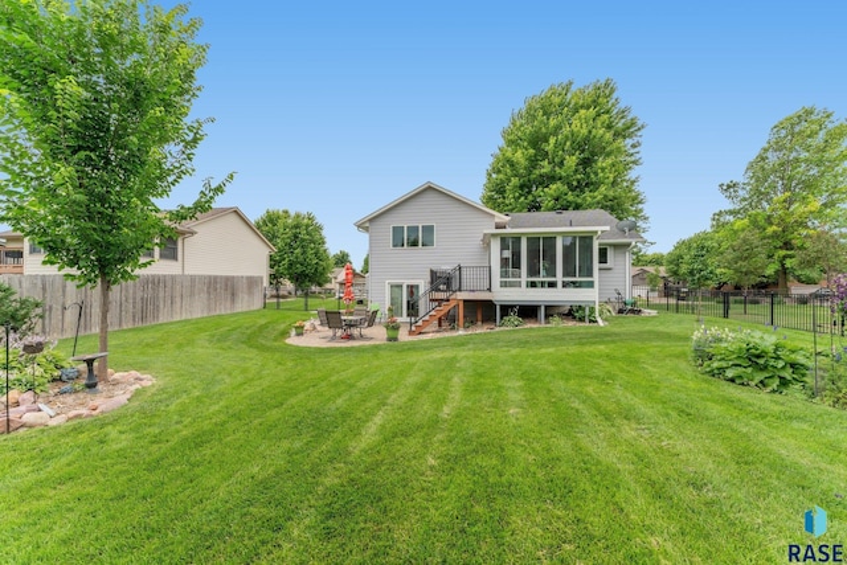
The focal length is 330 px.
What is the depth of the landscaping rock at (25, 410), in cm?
450.2
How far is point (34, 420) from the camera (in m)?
4.359
